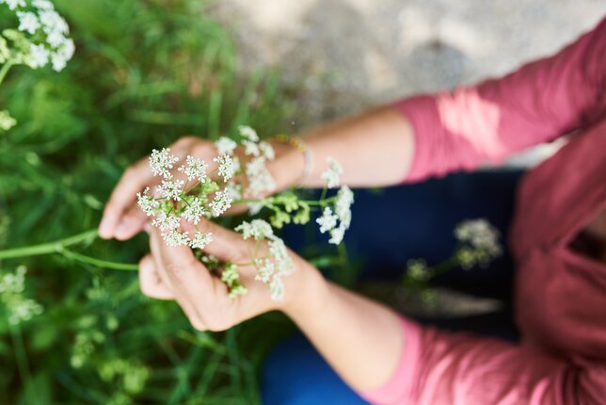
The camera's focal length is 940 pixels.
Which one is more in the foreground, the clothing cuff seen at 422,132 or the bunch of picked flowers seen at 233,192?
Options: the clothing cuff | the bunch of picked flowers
the bunch of picked flowers
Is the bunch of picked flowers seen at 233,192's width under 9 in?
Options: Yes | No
Yes
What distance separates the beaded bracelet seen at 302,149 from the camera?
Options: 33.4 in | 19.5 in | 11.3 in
33.4 in
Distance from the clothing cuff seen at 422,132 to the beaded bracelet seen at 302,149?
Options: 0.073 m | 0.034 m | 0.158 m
0.158 m
